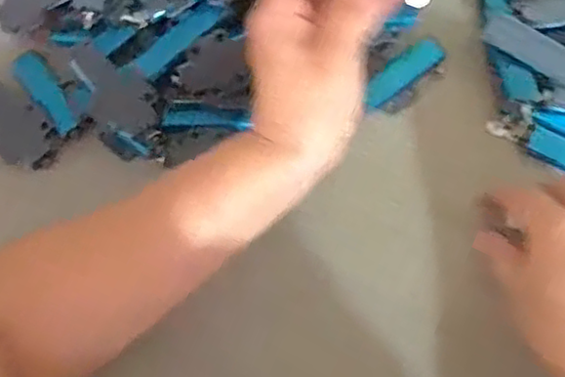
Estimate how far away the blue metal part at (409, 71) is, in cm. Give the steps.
Opposite edges: (365, 108), (438, 44)
Actual size ≈ 7.0 cm
Size in the image = √((438 − 365)² + (108 − 44)²) = 97 px
Focal length ≈ 650 px
Distance = focal length × actual size / size in the image = 650 × 7.0 / 97 = 46.9 cm
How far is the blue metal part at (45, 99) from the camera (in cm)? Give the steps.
Opposite edges: (20, 55), (73, 131)
Actual size ≈ 6.6 cm
Size in the image = √((73 − 20)² + (131 − 55)²) = 93 px
Distance = focal length × actual size / size in the image = 650 × 6.6 / 93 = 46.1 cm
